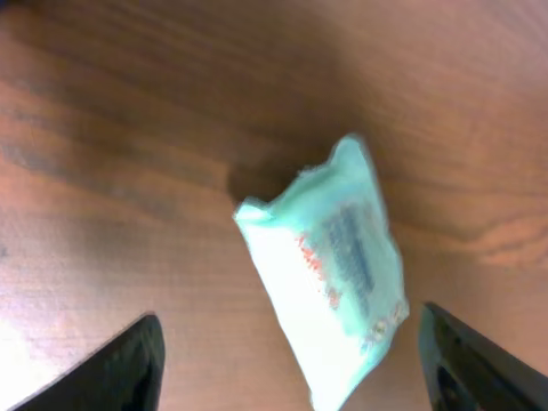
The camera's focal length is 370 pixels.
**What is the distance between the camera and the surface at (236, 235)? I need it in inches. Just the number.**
7.2

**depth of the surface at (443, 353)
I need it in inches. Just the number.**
3.0

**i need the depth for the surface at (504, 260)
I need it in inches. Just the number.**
12.2

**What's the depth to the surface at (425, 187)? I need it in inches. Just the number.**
9.9

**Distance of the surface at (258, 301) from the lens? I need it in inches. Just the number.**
7.5

